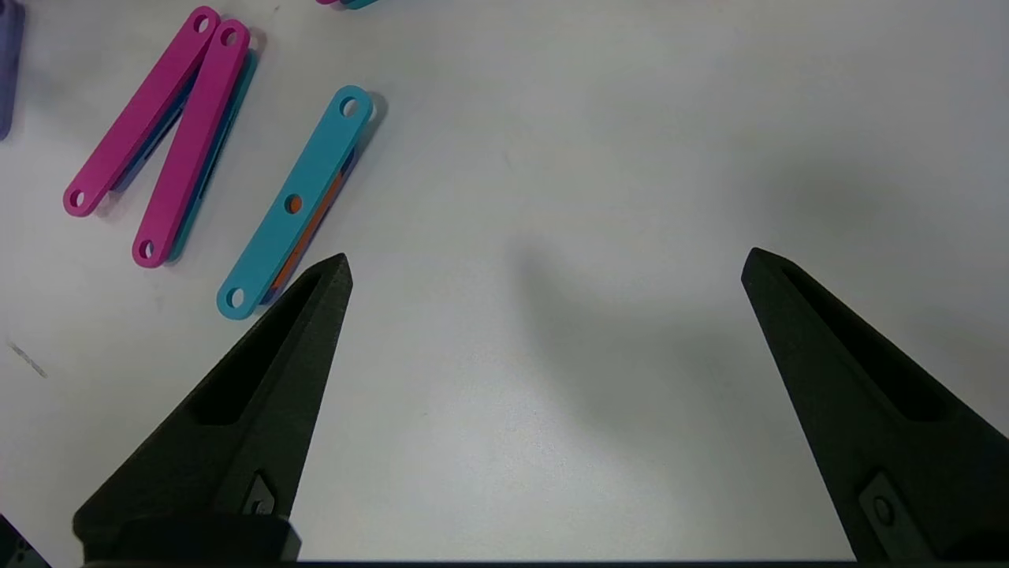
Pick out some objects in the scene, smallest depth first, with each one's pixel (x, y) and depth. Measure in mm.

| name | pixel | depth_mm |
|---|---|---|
| teal plastic strip | [330, 145] | 227 |
| magenta plastic strip | [218, 74] | 248 |
| magenta plastic strip | [183, 57] | 255 |
| teal plastic strip | [250, 64] | 257 |
| teal plastic strip | [175, 110] | 264 |

